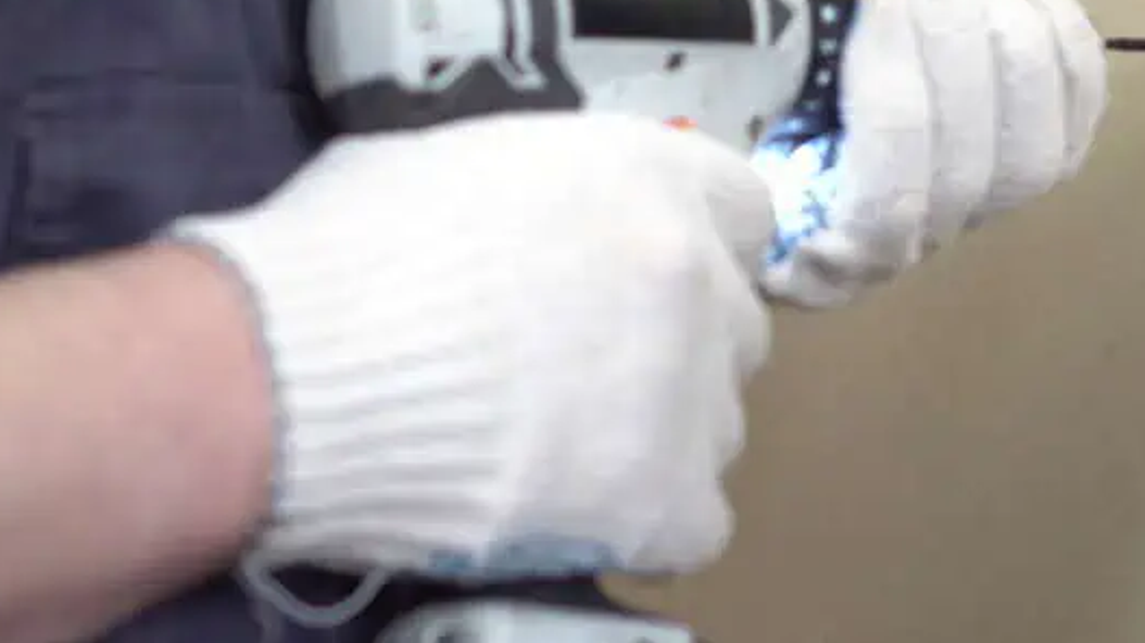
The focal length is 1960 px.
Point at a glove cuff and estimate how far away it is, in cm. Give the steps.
Pixel: (372, 389)
Endpoints: (298, 211), (437, 550)
Apparent size = √((437 - 298)² + (550 - 211)²) = 366 px
Physical size ≈ 8.3 cm
Distance from the camera = focal length · physical size / apparent size = 1960 · 8.3 / 366 = 44.4 cm
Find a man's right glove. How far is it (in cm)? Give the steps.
Pixel: (505, 348)
Endpoints: (274, 392), (757, 296)
Apparent size = √((757 - 274)² + (392 - 296)²) = 492 px
Physical size ≈ 11.7 cm
Distance from the camera = focal length · physical size / apparent size = 1960 · 11.7 / 492 = 46.6 cm
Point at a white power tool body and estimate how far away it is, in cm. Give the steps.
Pixel: (587, 24)
Endpoints: (309, 29), (852, 16)
Apparent size = √((852 - 309)² + (29 - 16)²) = 543 px
Physical size ≈ 14.6 cm
Distance from the camera = focal length · physical size / apparent size = 1960 · 14.6 / 543 = 52.7 cm
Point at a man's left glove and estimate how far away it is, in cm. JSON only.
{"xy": [935, 114], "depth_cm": 57.9}
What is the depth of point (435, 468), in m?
0.444
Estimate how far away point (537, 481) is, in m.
0.458
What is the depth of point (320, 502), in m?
0.431
